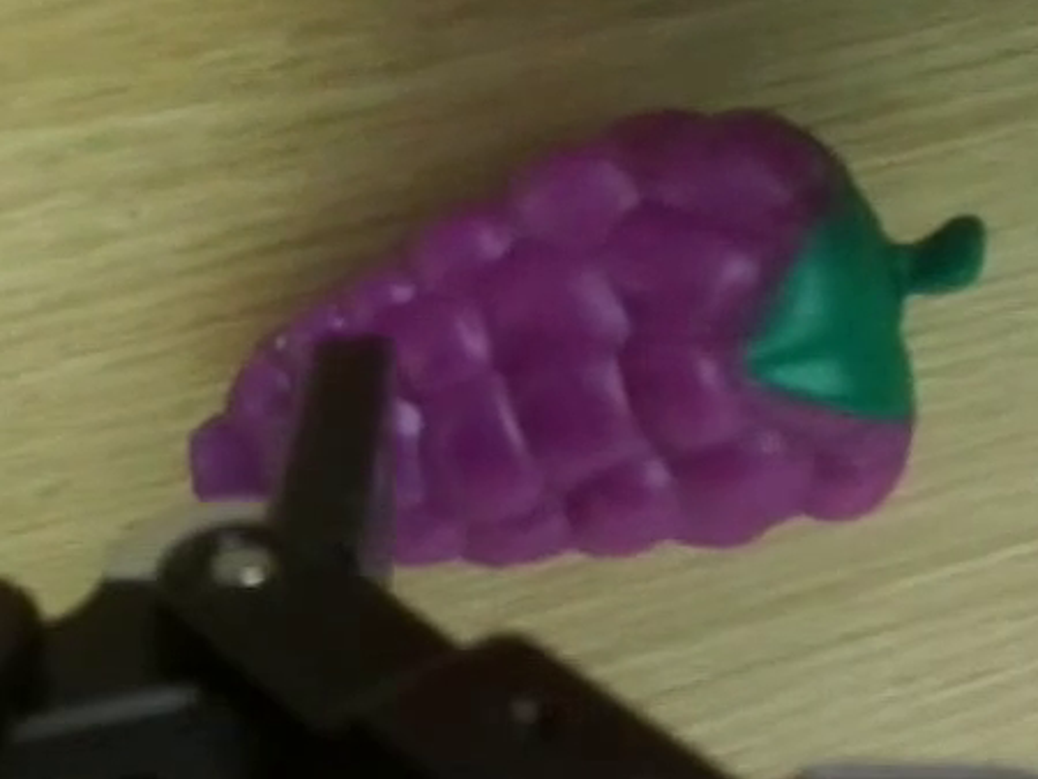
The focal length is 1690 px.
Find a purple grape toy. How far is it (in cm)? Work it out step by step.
Pixel: (593, 353)
Opposite edges: (569, 147), (602, 556)
Apparent size = sqrt((602 - 569)^2 + (556 - 147)^2) = 410 px
Actual size: about 4.2 cm
Depth = focal length * actual size / apparent size = 1690 * 4.2 / 410 = 17.3 cm
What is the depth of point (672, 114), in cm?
17.8
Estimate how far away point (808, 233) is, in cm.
16.8
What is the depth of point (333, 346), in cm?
15.0
